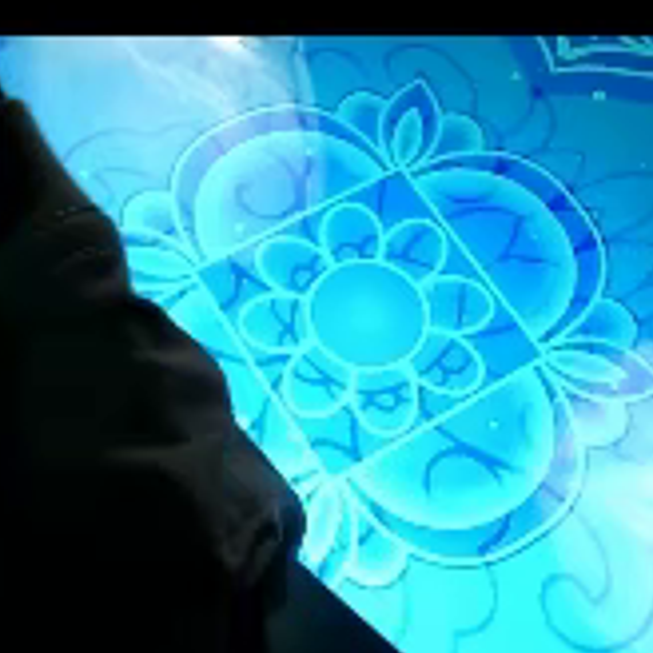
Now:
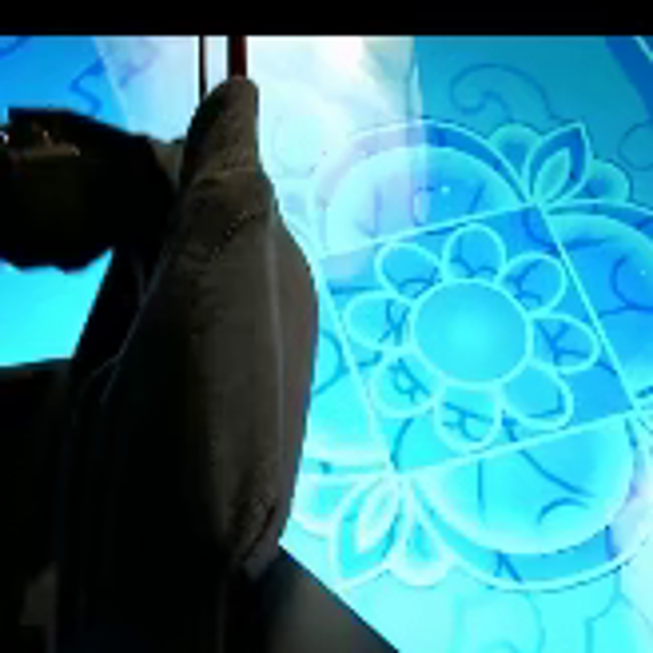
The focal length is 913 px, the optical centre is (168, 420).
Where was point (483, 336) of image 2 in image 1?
[380, 319]
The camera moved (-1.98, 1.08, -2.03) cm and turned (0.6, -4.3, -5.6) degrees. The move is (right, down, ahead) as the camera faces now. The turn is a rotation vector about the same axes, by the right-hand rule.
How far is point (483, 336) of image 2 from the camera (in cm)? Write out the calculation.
In image 1: (380, 319)
Lens distortion: small
Without the rotation = (380, 319) rotated by (-0.6, 4.3, 5.6) degrees = (462, 352)
Disparity in x = 462 - 483 = -21 px
Pixels from centre = 462 - 168 = 294 px
Depth = (focal length * move right - pixels from centre * move ahead) / disparity = (913 * (-1.98) - 294 * (-2.03)) / (-21) = (-1807.74 - (-596.82)) / (-21) = -1210.92 / (-21) = 57.7 cm
